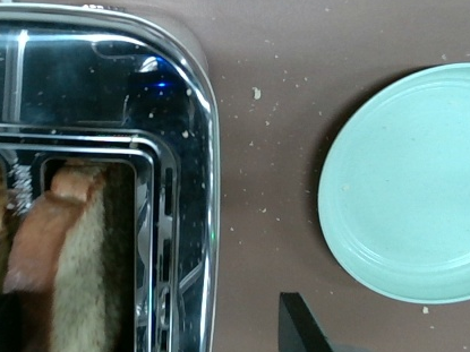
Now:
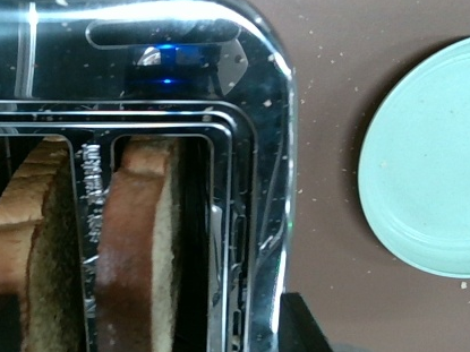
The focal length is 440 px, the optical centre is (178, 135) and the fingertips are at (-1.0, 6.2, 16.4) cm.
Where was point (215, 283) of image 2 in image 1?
[140, 302]
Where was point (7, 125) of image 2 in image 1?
out of view
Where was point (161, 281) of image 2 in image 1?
[75, 304]
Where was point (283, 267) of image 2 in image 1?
[206, 288]
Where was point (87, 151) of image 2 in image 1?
[19, 171]
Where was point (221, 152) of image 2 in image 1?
[144, 178]
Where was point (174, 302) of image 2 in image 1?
[112, 323]
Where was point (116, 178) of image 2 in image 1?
[38, 201]
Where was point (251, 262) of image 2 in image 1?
[174, 282]
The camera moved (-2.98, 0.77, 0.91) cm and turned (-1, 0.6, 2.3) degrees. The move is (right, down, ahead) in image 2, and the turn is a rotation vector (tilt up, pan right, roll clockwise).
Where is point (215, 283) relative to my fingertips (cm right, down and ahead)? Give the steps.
In image 1: (140, 302)
Lens distortion: small
Corrected for the turn = (140, 302) rotated by (1, -0.6, -2.3) degrees = (142, 295)
Disparity in x = 142 - 215 = -73 px
Pixels from centre = 142 - 178 = -36 px
Depth = (focal length * move right - pixels from centre * move ahead) / disparity = (440 * (-2.98) - (-36) * 0.91) / (-73) = (-1311.2 - (-32.76)) / (-73) = -1278.44 / (-73) = 17.5 cm
Right of the camera = (x - centre x) * depth / focal length = (215 - 178) * 17.5 / 440 = 1.5 cm
Down from the camera = (y - centre y) * depth / focal length = (283 - 135) * 17.5 / 440 = 5.9 cm
Offset = (right, down, depth) - fingertips = (1.5, 5.9, 17.5) - (-1.0, 6.2, 16.4) = (2.5, -0.3, 1.1) cm
Between the fingers? maybe
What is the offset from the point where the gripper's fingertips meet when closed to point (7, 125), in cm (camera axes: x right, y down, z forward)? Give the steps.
In image 1: out of view, so can't triangulate
Estimated depth ≈ 15.3 cm
Right of the camera = (x - centre x) * depth / focal length = (7 - 178) * 15.3 / 440 = -5.9 cm
Down from the camera = (y - centre y) * depth / focal length = (125 - 135) * 15.3 / 440 = -0.3 cm
Offset = (right, down, depth) - fingertips = (-5.9, -0.3, 15.3) - (-1.0, 6.2, 16.4) = (-4.9, -6.5, -1.1) cm
Between the fingers? no
